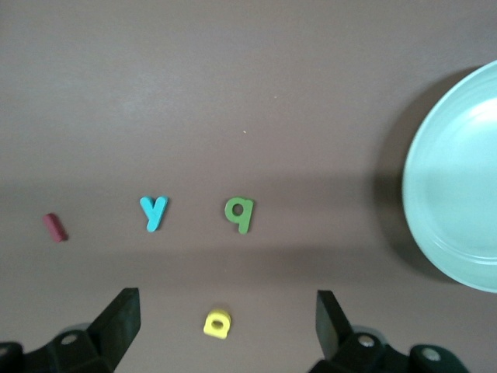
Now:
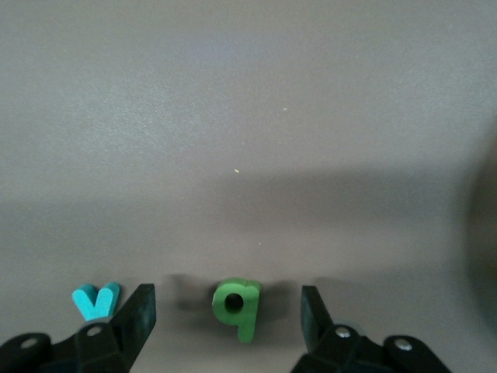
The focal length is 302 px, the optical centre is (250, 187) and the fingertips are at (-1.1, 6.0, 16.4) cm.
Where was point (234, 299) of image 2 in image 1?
[237, 207]
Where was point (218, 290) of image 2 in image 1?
[228, 202]
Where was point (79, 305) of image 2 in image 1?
[144, 207]
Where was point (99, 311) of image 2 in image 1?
[156, 210]
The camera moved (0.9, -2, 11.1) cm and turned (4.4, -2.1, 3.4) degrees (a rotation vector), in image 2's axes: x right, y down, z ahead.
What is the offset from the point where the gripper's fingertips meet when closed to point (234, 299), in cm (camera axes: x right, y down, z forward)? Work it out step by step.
In image 1: (237, 207)
Lens distortion: small
Corrected for the turn = (237, 207) rotated by (-4.4, 2.1, -3.4) degrees = (250, 231)
Parallax in y = 231 - 299 = -68 px
Pixels from centre = 231 - 187 = 44 px
Depth = (focal length × move down - pixels from centre × move ahead) / parallax = (302 × (-2) - 44 × 11.1) / (-68) = (-604 - 488.4) / (-68) = -1092.4 / (-68) = 16.1 cm
Right of the camera = (x - centre x) × depth / focal length = (234 - 250) × 16.1 / 302 = -0.9 cm
Down from the camera = (y - centre y) × depth / focal length = (299 - 187) × 16.1 / 302 = 6.0 cm
Offset = (right, down, depth) - fingertips = (-0.9, 6.0, 16.1) - (-1.1, 6.0, 16.4) = (0.2, 0.0, -0.3) cm
Between the fingers? yes
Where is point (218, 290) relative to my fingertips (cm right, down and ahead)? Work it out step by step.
In image 1: (228, 202)
Lens distortion: small
Corrected for the turn = (228, 202) rotated by (-4.4, 2.1, -3.4) degrees = (241, 226)
Parallax in y = 226 - 290 = -64 px
Pixels from centre = 226 - 187 = 39 px
Depth = (focal length × move down - pixels from centre × move ahead) / parallax = (302 × (-2) - 39 × 11.1) / (-64) = (-604 - 432.9) / (-64) = -1036.9 / (-64) = 16.2 cm
Right of the camera = (x - centre x) × depth / focal length = (218 - 250) × 16.2 / 302 = -1.7 cm
Down from the camera = (y - centre y) × depth / focal length = (290 - 187) × 16.2 / 302 = 5.5 cm
Offset = (right, down, depth) - fingertips = (-1.7, 5.5, 16.2) - (-1.1, 6.0, 16.4) = (-0.6, -0.5, -0.2) cm
Between the fingers? yes
